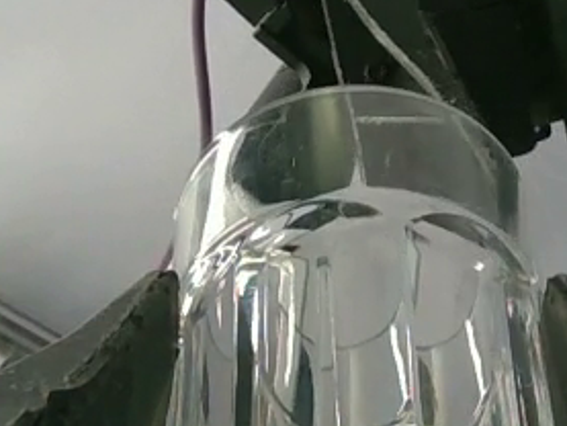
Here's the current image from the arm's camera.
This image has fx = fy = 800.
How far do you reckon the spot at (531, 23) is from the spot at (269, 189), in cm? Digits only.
12.3
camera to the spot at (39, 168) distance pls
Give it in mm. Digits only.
816
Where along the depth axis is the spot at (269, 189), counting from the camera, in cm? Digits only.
15.0
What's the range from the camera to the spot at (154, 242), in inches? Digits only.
32.5
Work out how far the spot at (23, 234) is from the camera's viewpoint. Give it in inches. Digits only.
33.1
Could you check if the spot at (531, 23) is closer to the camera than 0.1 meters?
no
